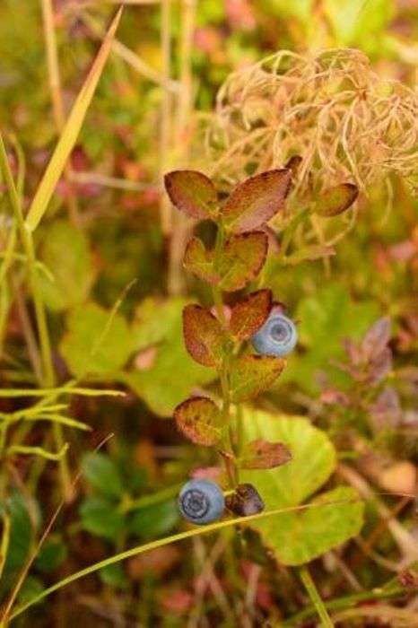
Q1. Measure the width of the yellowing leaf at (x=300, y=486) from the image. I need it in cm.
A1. 2 cm or so.

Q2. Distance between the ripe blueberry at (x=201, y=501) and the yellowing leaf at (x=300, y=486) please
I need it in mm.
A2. It comes to 59 mm.

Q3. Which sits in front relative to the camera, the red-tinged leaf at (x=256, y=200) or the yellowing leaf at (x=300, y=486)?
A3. The red-tinged leaf.

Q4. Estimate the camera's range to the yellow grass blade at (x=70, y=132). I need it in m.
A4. Its depth is about 0.31 m.

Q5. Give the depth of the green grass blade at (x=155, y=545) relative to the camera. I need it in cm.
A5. About 28 cm.

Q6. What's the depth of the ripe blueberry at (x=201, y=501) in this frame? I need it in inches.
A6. The ripe blueberry at (x=201, y=501) sits about 11 in away.

